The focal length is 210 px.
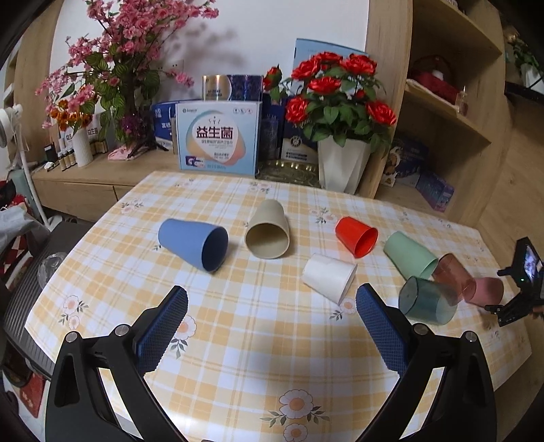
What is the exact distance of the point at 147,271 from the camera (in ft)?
0.971

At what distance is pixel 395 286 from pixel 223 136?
603 mm

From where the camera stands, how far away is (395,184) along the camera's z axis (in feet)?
2.540

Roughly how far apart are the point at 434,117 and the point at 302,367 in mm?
1046

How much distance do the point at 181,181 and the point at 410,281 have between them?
1.937ft

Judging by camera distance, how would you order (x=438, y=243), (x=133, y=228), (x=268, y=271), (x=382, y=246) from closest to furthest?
1. (x=268, y=271)
2. (x=133, y=228)
3. (x=382, y=246)
4. (x=438, y=243)

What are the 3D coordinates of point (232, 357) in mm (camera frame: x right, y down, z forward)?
(-46, 159, 214)

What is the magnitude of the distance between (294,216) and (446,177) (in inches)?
28.52

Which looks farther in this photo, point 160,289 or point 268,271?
point 268,271

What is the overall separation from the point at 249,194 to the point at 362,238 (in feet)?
0.942

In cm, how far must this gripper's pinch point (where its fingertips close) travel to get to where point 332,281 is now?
16.1

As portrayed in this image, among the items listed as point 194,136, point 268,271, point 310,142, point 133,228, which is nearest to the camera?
point 268,271

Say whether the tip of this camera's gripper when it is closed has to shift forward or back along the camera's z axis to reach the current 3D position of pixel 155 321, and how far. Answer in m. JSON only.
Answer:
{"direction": "back", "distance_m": 0.056}

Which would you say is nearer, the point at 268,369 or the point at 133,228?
the point at 268,369

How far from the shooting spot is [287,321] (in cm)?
26.2

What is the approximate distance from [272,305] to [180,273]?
0.153 meters

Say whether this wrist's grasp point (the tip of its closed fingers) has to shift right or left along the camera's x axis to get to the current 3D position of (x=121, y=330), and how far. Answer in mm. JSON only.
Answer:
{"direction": "left", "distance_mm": 61}

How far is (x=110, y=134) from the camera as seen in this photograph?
31.62 inches

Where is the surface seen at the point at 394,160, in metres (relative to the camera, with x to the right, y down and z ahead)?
(0.474, -0.251, 0.673)

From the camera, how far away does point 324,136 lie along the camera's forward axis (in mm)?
474

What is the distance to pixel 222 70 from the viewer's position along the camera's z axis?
68.9 centimetres

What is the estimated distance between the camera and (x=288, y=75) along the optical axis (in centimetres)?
68.0

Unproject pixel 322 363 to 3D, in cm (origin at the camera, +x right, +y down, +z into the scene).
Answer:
(6.5, 17.2, 21.5)

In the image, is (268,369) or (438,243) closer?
(268,369)

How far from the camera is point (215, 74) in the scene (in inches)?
27.53

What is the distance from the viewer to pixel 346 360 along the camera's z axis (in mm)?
218

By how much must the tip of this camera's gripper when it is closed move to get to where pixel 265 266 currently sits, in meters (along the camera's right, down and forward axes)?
(-0.009, 0.032, 0.207)
